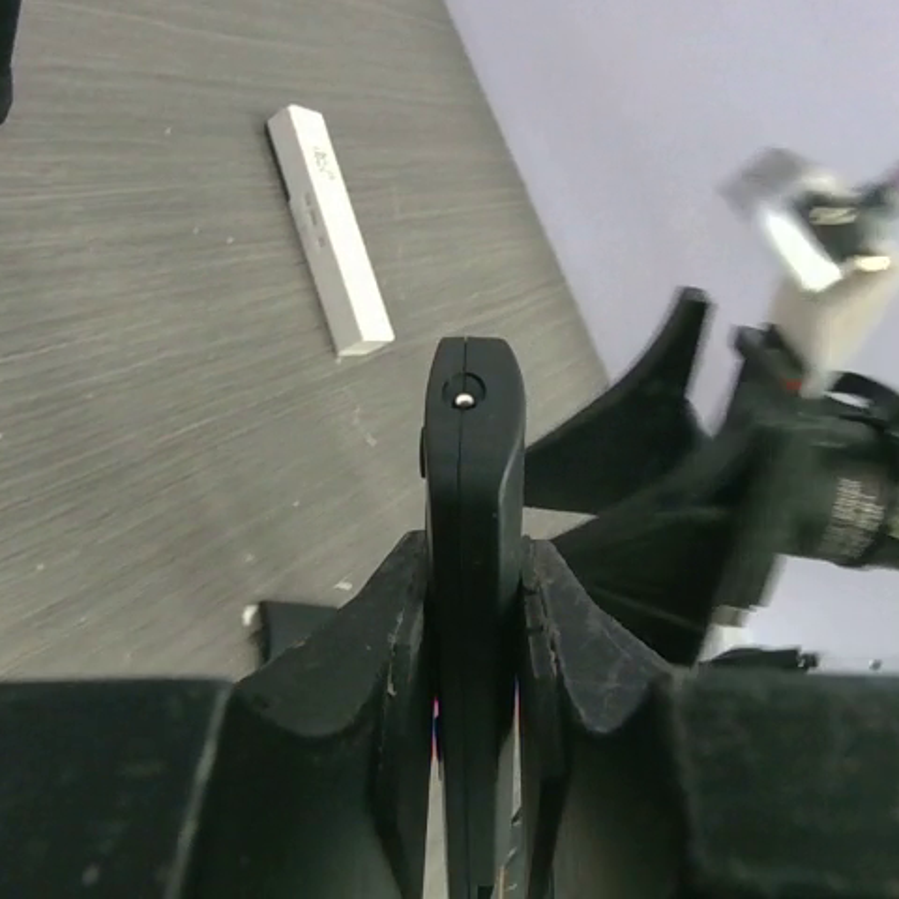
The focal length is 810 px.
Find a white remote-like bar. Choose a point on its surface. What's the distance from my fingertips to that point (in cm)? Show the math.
Where the fingertips would meet: pixel (469, 551), depth ≈ 14.9 cm
White remote-like bar: pixel (302, 145), depth ≈ 48.1 cm
Forward = object depth − fingertip depth = 48.1 − 14.9 = 33.2 cm
Right of the fingertips ≈ -10.7 cm
Down from the fingertips ≈ -20.1 cm
Distance = √(forward² + right² + down²) = √(33.2² + (-10.7)² + (-20.1)²) = 40.3 cm
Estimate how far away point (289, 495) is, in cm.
41.9
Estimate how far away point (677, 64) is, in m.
0.722
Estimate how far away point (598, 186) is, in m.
0.780
